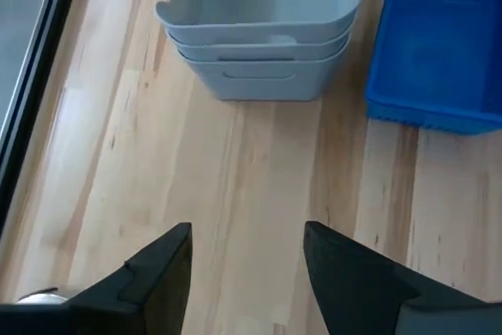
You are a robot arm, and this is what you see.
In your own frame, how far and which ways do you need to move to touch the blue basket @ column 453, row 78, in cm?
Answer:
right: 19.9; up: 4.5; forward: 20.9
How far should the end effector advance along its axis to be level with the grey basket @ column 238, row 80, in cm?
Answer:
19.7
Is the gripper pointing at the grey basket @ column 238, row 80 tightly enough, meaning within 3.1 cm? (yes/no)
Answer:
No.
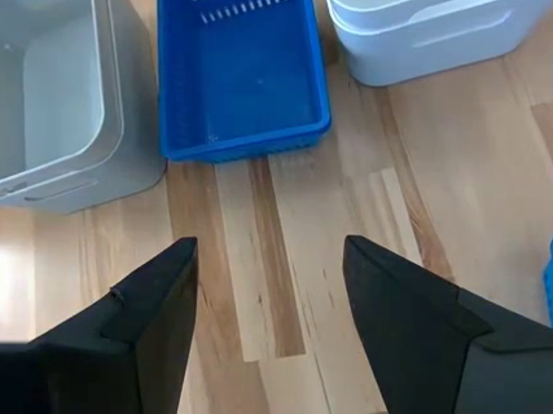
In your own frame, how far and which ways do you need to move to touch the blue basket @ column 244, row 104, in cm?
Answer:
left: 0.6; up: 0.0; forward: 25.0
